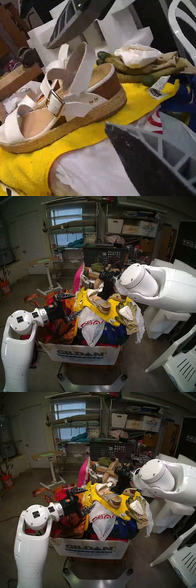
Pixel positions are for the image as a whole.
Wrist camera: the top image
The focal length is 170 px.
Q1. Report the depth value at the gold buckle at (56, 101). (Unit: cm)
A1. Estimated at 20.1 centimetres.

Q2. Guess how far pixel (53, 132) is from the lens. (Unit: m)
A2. Close to 0.254 metres.

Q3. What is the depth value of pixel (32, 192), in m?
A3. Around 0.250 metres.

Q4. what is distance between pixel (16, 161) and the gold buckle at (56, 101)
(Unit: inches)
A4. Somewhere around 5.9 inches.

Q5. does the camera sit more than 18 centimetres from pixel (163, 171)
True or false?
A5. False.

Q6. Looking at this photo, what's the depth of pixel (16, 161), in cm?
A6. Depth: 26.9 centimetres.

